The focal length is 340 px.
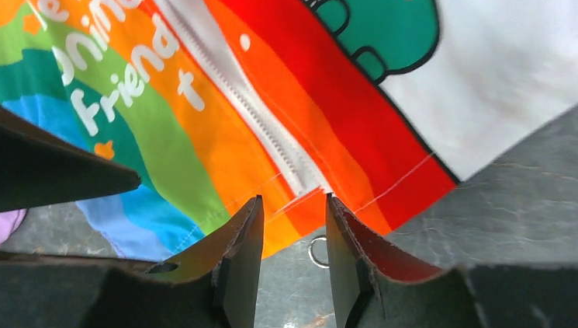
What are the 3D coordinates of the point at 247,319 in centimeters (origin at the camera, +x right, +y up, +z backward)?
(-1.2, -4.7, -10.1)

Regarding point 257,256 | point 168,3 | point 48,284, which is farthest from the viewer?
point 168,3

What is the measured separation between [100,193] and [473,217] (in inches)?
8.18

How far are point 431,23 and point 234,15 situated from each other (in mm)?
110

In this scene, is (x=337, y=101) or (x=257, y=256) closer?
(x=257, y=256)

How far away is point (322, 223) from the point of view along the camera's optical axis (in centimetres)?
20.8

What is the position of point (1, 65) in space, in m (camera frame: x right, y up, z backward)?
(-0.253, 0.086, -0.300)

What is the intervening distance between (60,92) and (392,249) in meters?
0.28

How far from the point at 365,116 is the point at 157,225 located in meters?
0.17

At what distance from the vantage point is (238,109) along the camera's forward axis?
22.1 centimetres

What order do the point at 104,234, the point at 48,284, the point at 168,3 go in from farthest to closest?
the point at 104,234 > the point at 168,3 > the point at 48,284

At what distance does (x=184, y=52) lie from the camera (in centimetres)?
22.6

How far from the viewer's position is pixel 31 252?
36.2 centimetres

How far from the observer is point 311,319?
224 mm

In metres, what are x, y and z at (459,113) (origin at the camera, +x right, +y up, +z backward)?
(0.086, 0.026, -0.166)

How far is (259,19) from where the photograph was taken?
19.3 centimetres

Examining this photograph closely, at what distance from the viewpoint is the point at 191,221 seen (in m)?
0.24

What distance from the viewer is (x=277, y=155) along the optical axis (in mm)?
214

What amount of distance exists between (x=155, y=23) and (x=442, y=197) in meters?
0.21

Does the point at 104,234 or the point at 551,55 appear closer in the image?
the point at 551,55

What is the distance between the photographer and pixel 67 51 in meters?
0.25

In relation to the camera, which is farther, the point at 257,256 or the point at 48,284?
the point at 257,256

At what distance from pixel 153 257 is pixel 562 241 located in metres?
0.26
